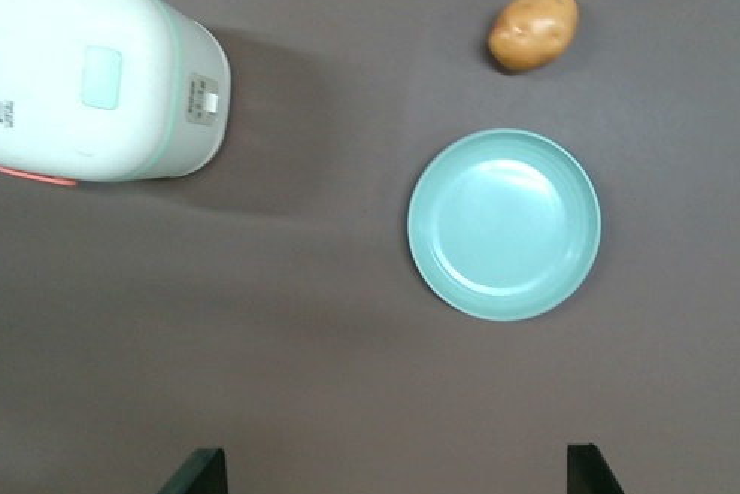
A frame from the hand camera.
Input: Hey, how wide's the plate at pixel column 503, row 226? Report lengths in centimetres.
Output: 19.9 cm
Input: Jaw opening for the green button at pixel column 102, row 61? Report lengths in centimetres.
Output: 2.7 cm
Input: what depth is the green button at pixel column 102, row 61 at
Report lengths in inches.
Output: 16.7 in
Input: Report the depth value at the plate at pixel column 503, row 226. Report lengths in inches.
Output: 24.0 in
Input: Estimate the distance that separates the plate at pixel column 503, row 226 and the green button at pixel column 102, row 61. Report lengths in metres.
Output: 0.387 m
